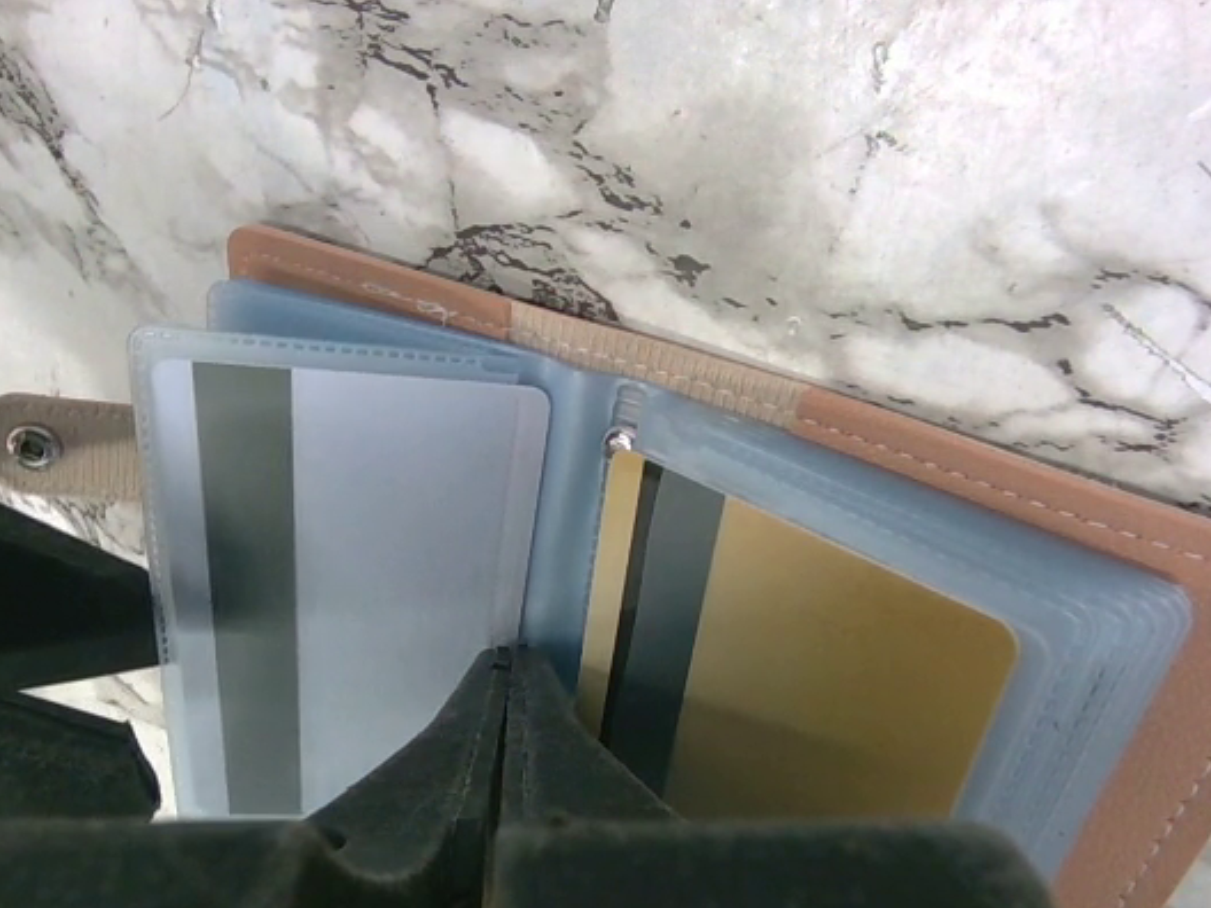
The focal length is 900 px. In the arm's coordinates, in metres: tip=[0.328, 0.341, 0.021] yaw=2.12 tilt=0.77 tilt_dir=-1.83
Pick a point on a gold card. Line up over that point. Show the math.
Gold card: at (822, 684)
Going straight down, the gripper lands at: (538, 656)
Offset right in the image ≈ 0.055 m
Offset up in the image ≈ 0.018 m (measured parallel to the ground, though from here the point appears below the landing spot)
Image right, in the arm's axes = (cos(yaw), sin(yaw)) = (cos(2.12), sin(2.12)) = (-0.522, 0.853)
Image up, in the arm's axes = (-sin(yaw), cos(yaw)) = (-0.853, -0.522)
Move = offset right × image right + offset up × image up = 0.055 × (-0.522, 0.853) + 0.018 × (-0.853, -0.522) = (-0.044, 0.038) m
New position = tip + move = (0.328, 0.341) + (-0.044, 0.038) = (0.284, 0.379) m
Distance to move = √((-0.044)² + 0.038²) = 0.058 m
Lined up before the move (within 0.02 m)? 0.058 ≥ 0.02, so no
